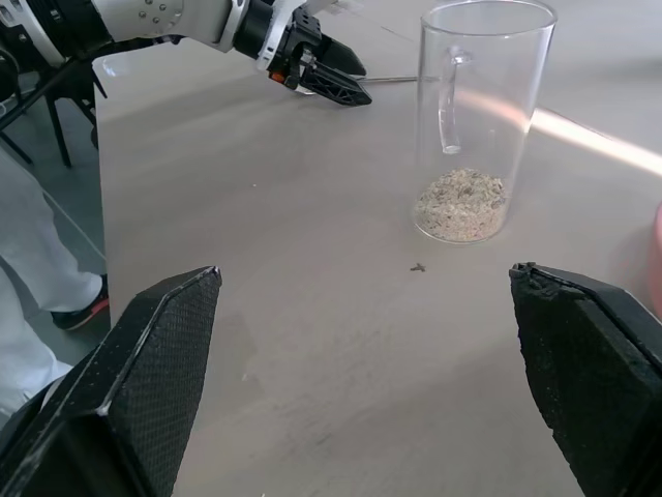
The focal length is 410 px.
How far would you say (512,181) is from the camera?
0.840 ft

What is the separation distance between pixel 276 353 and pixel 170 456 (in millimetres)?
145

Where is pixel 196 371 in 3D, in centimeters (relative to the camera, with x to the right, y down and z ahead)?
(-2.6, 2.4, 8.2)

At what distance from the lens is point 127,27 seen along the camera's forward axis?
1.069 feet

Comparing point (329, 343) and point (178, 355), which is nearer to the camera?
point (178, 355)

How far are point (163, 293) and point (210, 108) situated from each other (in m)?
0.393

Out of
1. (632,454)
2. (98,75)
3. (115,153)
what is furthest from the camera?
(98,75)

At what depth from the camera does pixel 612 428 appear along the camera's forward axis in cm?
6.3

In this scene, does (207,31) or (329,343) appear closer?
(329,343)

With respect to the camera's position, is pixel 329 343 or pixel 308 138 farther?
pixel 308 138

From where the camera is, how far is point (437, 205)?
0.259m

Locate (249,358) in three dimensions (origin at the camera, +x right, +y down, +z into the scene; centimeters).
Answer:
(-3.9, 5.6, 21.1)

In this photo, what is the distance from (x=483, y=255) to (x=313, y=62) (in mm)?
243

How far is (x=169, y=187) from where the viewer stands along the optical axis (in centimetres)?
33.2

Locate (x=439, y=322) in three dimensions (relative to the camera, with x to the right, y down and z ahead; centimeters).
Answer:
(5.9, 3.8, 21.4)

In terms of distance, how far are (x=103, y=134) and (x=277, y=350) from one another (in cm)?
32.8

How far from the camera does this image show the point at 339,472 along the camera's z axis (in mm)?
167

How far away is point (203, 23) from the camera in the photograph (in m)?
0.345

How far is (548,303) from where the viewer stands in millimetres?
81

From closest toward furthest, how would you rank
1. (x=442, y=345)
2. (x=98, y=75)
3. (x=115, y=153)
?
1. (x=442, y=345)
2. (x=115, y=153)
3. (x=98, y=75)

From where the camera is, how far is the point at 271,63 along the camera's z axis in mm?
372

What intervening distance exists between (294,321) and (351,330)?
0.105 feet

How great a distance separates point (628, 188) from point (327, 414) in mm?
243
